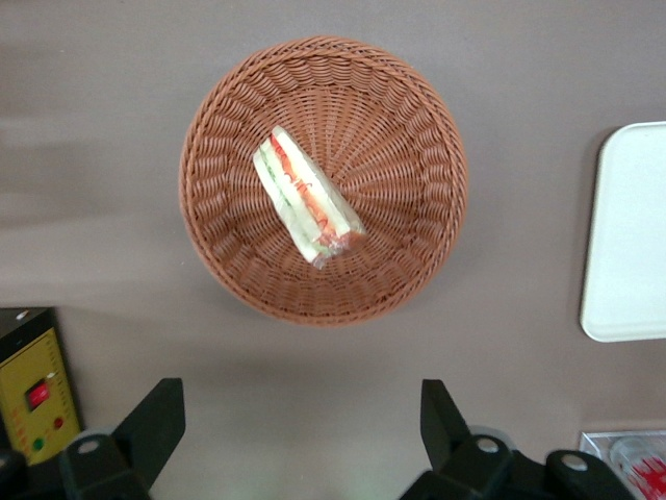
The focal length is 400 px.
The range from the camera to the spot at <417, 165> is 442 mm.
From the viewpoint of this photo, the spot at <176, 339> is 519 mm away.
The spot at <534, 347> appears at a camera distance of 525 mm.
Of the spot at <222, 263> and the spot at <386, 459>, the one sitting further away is the spot at <386, 459>.
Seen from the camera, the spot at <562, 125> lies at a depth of 443 mm.
